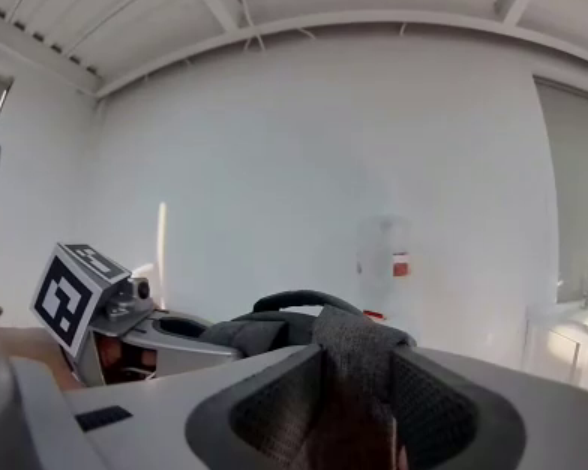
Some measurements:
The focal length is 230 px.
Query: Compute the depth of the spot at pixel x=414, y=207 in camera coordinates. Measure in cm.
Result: 107.4 cm
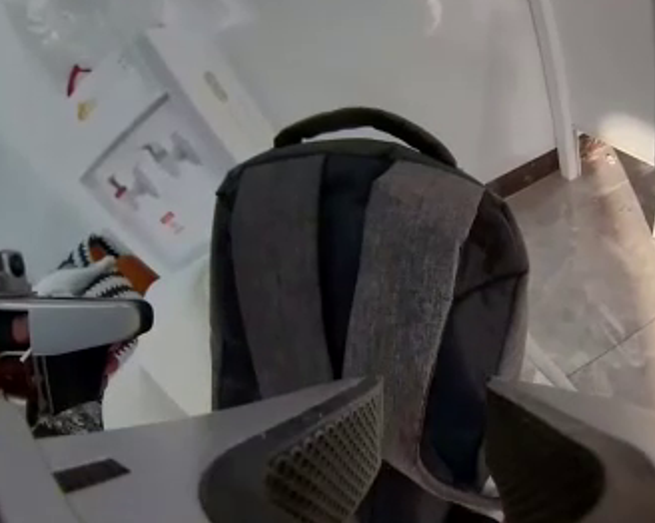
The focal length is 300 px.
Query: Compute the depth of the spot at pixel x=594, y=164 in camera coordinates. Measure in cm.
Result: 73.6 cm
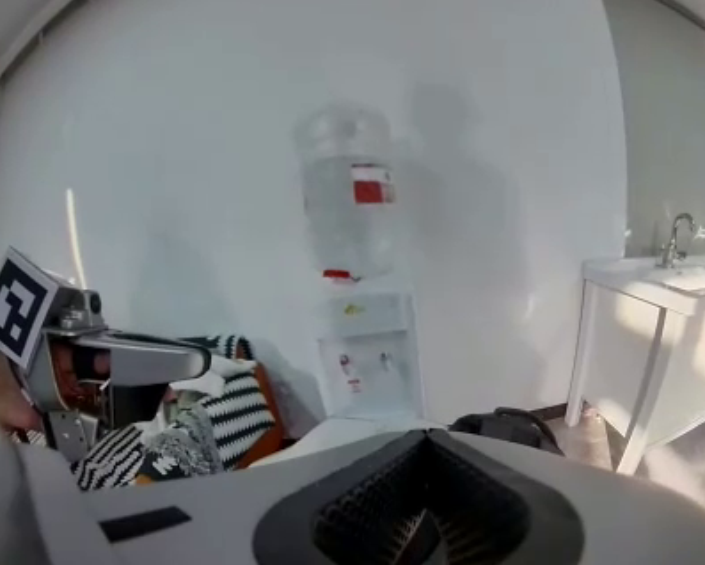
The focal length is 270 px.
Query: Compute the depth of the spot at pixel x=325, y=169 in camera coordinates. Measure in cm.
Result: 65.8 cm
